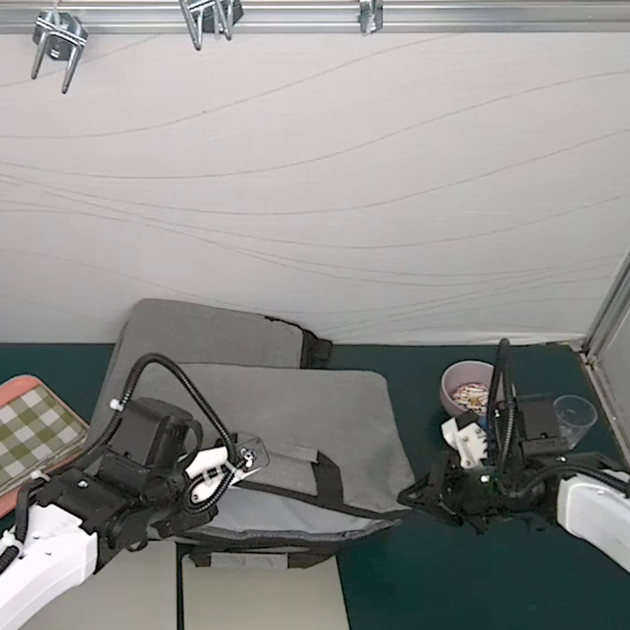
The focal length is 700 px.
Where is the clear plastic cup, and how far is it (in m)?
(571, 413), 1.097 m
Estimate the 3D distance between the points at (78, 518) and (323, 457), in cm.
40.1
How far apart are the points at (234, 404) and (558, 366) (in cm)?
62.1
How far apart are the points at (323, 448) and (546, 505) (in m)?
0.303
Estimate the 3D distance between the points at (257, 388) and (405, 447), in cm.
24.1
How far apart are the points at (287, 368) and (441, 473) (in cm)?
38.2
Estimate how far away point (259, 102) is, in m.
0.921
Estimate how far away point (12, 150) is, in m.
0.965
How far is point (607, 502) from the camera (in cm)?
61.0
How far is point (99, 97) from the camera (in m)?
0.907
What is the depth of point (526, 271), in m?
1.157
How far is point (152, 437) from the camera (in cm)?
63.3
